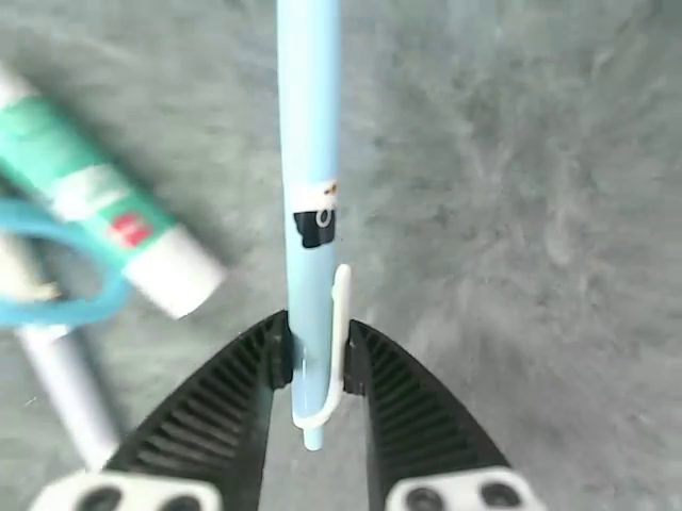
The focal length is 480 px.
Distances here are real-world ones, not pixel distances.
Please give distance of the point at (628,464) from the point at (13,96).
Answer: Approximately 9.6in.
Please identify which of the point at (590,30) and the light blue pen seen at (309,129) is nearest the camera.
Answer: The light blue pen seen at (309,129).
camera to the point at (398,181) distance pls
Answer: Approximately 5.7in.
Give me the depth of the point at (646,293).
Answer: Approximately 6.3in.
Which object lies further away from the lens, the point at (628,464) or the point at (94,310)?
Answer: The point at (628,464).
Range to the point at (13,96)?
Answer: Approximately 4.8in.
Is the point at (99,458) less than 20in from the camera?
Answer: Yes.
